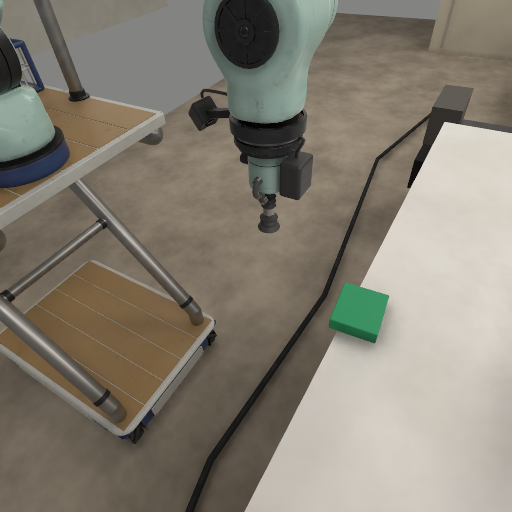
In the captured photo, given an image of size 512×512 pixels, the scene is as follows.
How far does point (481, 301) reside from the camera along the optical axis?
26.11 inches

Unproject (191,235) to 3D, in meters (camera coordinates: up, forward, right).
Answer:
(0.111, 2.028, -0.350)

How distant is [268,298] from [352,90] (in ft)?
7.91

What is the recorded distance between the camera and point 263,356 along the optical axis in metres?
1.48

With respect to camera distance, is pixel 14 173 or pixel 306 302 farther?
pixel 306 302

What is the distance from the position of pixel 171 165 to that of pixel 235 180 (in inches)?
19.70

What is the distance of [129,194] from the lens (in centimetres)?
234.0

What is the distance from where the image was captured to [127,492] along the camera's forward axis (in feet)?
3.85

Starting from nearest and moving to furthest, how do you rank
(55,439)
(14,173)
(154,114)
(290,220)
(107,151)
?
1. (14,173)
2. (107,151)
3. (154,114)
4. (55,439)
5. (290,220)

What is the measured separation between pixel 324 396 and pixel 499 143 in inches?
35.72

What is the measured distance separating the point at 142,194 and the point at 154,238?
44.7 cm

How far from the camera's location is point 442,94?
1654 millimetres

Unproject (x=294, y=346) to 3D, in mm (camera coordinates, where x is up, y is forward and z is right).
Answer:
(-365, 1507, 155)

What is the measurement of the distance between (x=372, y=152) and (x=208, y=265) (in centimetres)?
142.7

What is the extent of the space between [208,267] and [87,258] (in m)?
0.65

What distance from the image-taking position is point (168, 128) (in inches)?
116.50

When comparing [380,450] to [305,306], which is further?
[305,306]

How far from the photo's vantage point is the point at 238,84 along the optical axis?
0.947 ft

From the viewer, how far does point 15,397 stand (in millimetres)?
1423

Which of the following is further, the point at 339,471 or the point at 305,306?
the point at 305,306

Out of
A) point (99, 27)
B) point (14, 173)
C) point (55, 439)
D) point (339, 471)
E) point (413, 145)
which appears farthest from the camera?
point (99, 27)

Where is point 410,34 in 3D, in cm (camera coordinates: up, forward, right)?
(254.2, 429.3, 177.3)

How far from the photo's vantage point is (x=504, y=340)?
60.6 cm
